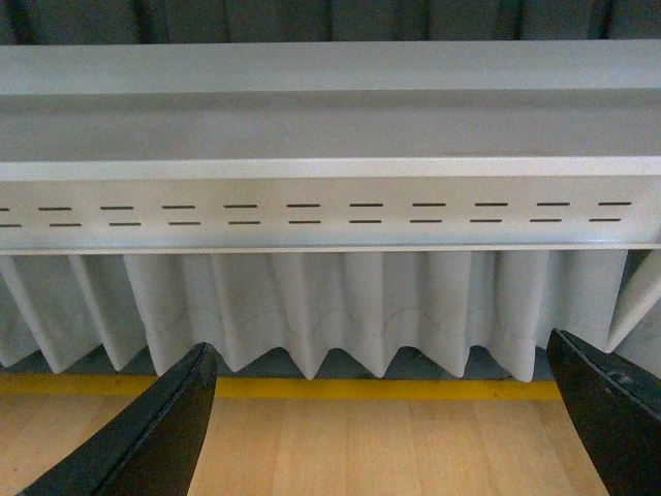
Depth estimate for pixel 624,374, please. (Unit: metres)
0.078

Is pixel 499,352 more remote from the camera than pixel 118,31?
Yes

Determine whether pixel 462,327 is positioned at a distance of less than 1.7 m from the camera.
Yes

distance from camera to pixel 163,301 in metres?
0.712

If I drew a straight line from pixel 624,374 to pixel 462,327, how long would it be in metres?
0.674

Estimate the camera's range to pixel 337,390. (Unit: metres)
0.796

